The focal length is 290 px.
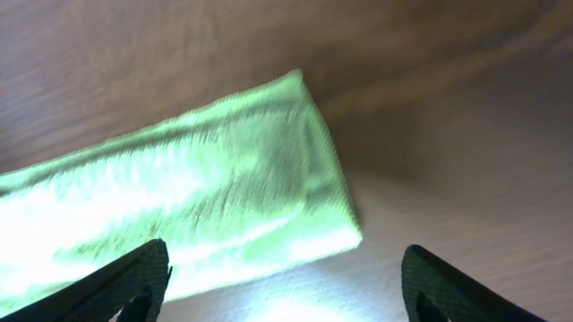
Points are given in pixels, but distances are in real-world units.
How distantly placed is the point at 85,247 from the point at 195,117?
12.1 centimetres

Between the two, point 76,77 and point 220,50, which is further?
point 76,77

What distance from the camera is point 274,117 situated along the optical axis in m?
0.169

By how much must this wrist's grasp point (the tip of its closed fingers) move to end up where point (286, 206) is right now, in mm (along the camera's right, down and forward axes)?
(1, -9, 64)

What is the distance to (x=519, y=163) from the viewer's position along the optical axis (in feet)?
0.483

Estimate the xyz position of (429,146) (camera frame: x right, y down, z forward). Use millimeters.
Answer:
(79, -7, 158)

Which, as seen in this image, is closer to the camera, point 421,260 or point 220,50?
point 421,260

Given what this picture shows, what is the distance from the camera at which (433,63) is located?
0.160 meters

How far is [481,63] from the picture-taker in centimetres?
15.4

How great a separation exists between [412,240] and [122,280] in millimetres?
140

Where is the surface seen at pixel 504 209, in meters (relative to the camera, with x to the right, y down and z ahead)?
(0.113, 0.026, 0.148)

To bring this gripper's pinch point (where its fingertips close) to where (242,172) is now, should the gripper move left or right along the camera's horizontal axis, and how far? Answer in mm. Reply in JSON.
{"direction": "left", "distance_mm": 24}

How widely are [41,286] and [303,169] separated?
0.210m

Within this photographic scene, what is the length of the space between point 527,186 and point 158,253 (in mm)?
173

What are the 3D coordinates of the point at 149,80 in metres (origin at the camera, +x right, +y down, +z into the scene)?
(-0.093, -0.055, 0.201)

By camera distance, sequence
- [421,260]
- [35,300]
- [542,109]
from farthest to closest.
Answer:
[35,300] → [542,109] → [421,260]

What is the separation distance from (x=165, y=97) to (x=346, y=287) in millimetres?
167

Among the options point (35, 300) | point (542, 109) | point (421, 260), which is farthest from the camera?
point (35, 300)

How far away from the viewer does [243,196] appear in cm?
16.7

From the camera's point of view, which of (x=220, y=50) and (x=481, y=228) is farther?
(x=220, y=50)

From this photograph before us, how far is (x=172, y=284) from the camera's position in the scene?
182mm

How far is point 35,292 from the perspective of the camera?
0.209 metres

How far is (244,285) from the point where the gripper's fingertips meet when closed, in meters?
0.095

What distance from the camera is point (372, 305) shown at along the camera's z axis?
0.159 meters

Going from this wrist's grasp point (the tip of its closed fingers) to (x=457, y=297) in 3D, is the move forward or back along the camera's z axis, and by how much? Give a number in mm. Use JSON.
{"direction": "back", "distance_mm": 29}

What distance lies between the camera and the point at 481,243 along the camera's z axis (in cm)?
14.9

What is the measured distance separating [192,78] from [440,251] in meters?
0.182
